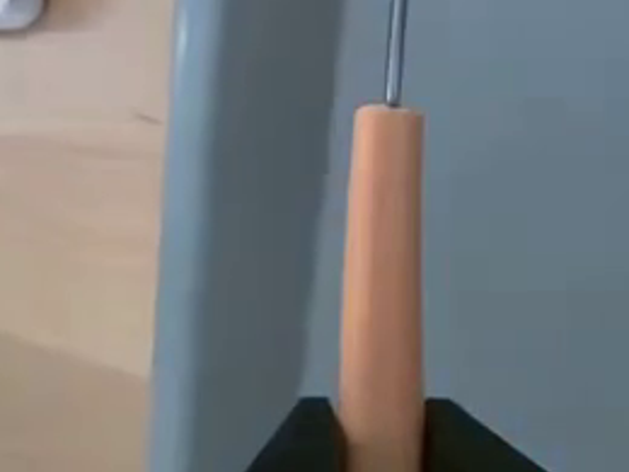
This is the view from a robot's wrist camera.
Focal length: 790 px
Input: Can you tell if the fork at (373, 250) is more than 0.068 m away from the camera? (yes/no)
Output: Yes.
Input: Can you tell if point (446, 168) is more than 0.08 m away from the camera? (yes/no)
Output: Yes.
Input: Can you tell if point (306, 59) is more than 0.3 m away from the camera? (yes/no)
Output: No.
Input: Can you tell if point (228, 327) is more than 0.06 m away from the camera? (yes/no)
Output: Yes.
